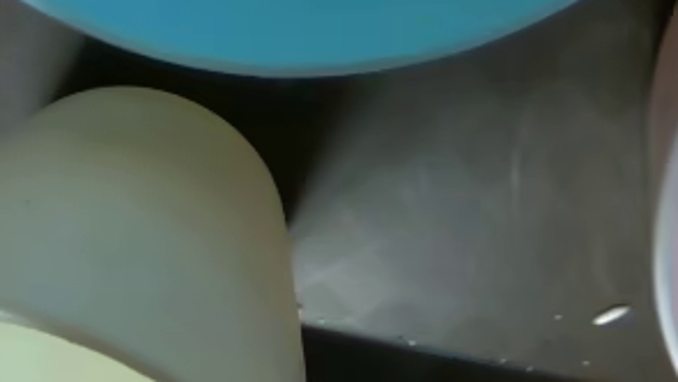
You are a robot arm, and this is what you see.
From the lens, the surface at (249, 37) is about 0.09 meters away.
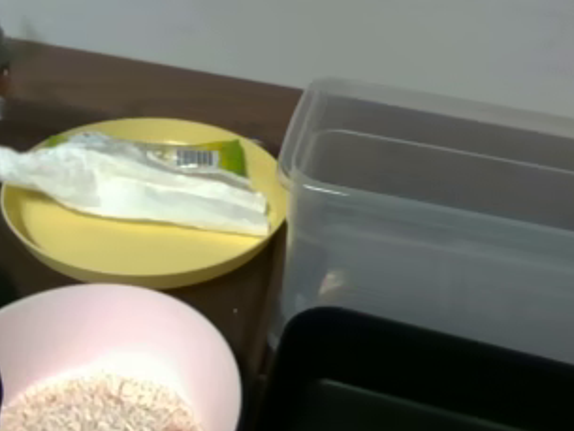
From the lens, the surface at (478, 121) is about 0.37 meters away.
